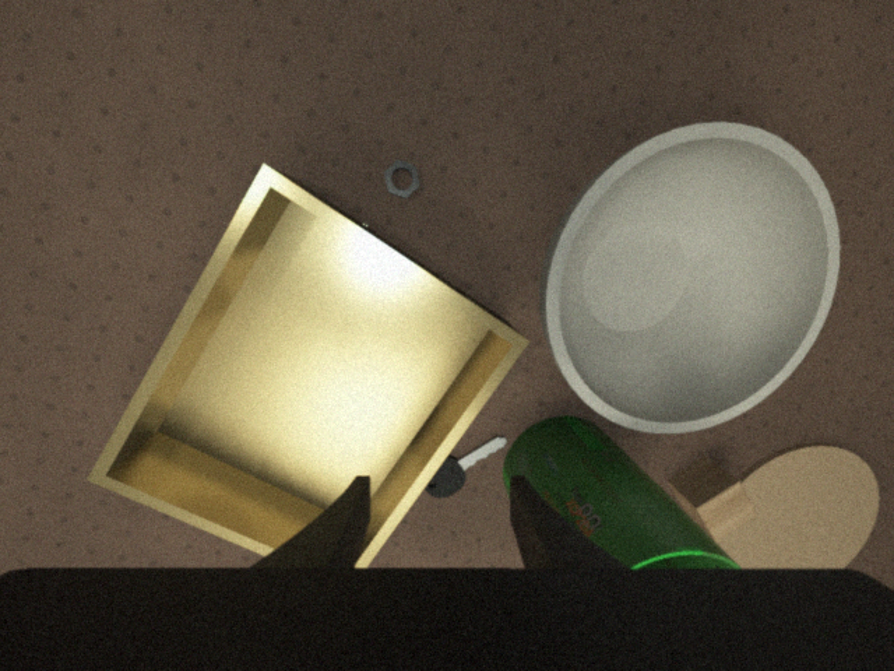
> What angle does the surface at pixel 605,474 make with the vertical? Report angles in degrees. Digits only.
0
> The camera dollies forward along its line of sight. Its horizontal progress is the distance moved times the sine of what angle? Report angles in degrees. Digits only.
16
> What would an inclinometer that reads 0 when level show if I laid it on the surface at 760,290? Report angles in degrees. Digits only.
58
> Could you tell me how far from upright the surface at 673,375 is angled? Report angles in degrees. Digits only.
38
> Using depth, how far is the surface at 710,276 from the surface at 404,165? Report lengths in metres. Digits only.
0.14
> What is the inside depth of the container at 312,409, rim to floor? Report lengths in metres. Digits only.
0.03
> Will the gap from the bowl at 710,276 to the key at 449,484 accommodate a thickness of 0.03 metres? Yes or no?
yes
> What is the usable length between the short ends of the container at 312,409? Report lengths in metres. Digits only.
0.12
